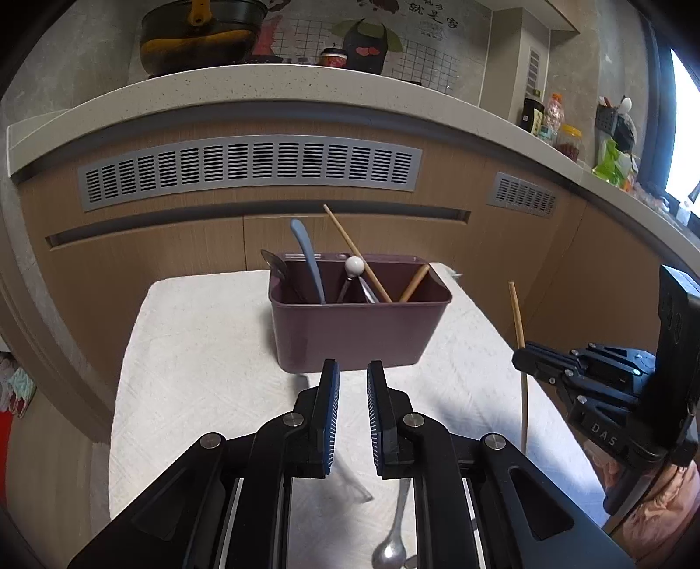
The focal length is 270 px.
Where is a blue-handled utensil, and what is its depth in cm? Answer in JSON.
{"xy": [297, 228], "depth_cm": 23.9}
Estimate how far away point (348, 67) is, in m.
0.671
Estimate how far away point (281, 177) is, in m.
0.368
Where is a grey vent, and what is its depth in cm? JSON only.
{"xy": [511, 192], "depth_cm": 50.0}
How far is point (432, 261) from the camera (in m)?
0.560
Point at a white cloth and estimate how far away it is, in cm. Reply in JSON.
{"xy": [200, 368], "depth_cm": 27.3}
